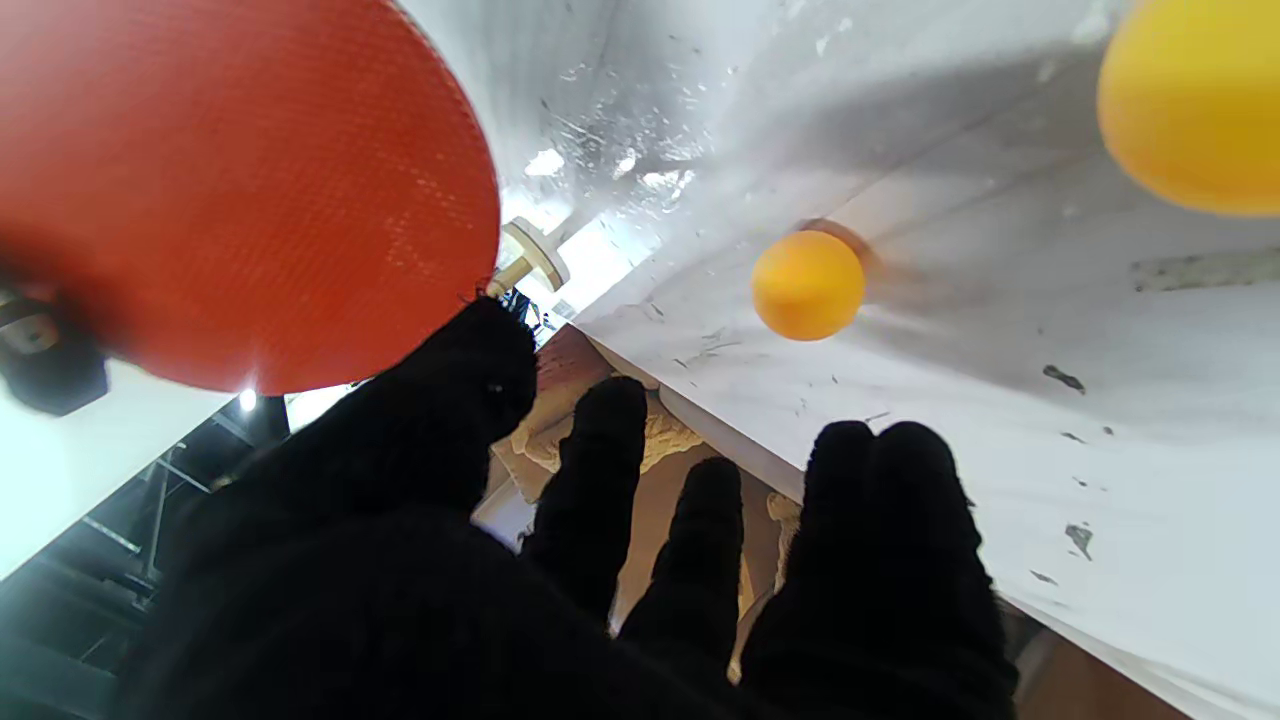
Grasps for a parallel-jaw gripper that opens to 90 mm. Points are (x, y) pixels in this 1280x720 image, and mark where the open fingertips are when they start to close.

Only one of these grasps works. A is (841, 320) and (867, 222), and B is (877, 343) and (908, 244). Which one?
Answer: A

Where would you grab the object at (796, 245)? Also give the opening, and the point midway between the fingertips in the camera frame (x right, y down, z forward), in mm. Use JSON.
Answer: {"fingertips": [[759, 235], [898, 300]], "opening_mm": 60, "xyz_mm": [68, -36, 199]}

